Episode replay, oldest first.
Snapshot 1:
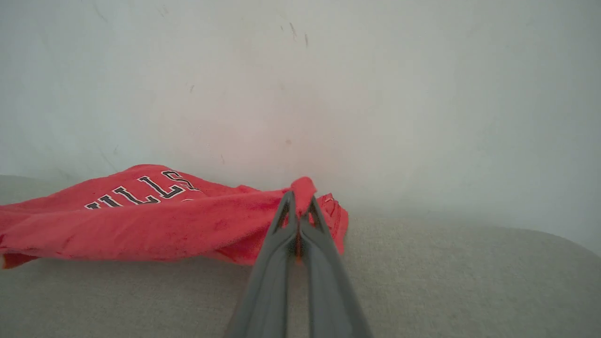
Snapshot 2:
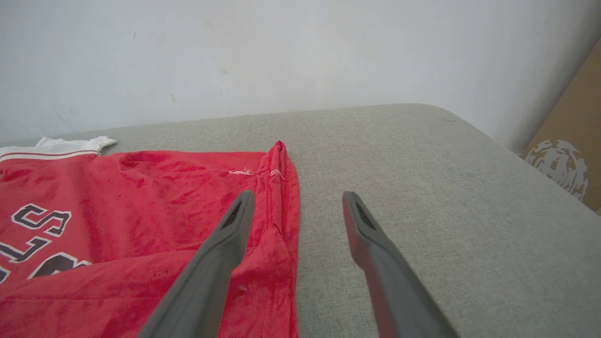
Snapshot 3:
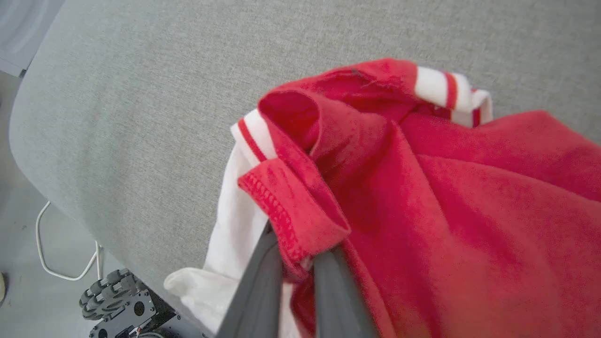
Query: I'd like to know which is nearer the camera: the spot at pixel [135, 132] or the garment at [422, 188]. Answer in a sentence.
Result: That would be the garment at [422, 188].
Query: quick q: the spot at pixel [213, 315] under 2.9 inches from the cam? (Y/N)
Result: N
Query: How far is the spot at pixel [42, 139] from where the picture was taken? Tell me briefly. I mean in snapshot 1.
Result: Estimated at 18.4 inches.
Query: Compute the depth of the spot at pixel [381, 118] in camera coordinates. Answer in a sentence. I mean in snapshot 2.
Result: The spot at pixel [381, 118] sits about 15.7 inches away.
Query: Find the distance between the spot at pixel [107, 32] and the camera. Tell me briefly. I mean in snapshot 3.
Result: About 9.3 inches from the camera.
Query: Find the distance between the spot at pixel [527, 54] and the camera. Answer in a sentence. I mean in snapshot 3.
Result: I'd estimate 4.6 inches.
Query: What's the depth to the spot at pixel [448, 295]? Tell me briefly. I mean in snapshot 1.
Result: Somewhere near 8.4 inches.
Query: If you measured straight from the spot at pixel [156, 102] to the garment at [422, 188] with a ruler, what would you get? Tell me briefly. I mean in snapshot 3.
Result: Best guess: 8.1 inches.
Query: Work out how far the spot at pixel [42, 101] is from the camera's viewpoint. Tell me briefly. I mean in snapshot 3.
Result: 10.6 inches.
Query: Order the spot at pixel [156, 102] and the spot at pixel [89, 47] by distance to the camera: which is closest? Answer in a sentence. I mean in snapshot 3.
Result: The spot at pixel [156, 102] is nearer.
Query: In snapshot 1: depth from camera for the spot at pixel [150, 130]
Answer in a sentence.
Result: The spot at pixel [150, 130] sits about 16.2 inches away.
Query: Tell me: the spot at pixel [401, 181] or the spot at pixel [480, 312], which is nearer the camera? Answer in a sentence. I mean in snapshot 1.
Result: The spot at pixel [480, 312] sits closer.
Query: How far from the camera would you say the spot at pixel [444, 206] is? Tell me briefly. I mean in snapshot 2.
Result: Maybe 9.1 inches.
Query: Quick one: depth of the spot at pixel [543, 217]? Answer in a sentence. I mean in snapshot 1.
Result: The camera is 15.6 inches from the spot at pixel [543, 217].
